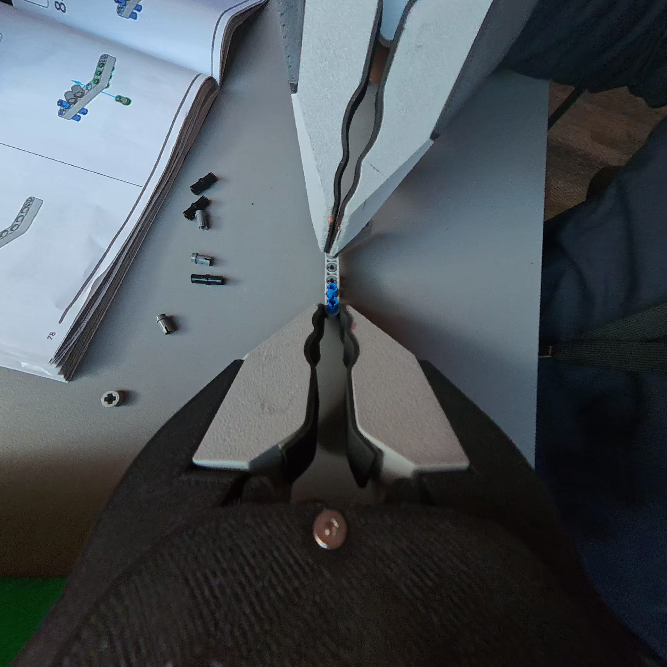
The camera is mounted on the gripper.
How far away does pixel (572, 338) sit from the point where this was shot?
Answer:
That's 19.0 cm.
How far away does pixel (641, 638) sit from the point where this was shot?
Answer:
That's 14.7 cm.
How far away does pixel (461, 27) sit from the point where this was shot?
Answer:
That's 9.5 cm.
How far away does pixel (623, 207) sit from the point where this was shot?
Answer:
That's 18.5 cm.
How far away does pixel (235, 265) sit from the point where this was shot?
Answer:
That's 15.7 cm.
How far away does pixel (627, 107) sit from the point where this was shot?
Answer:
That's 151.1 cm.
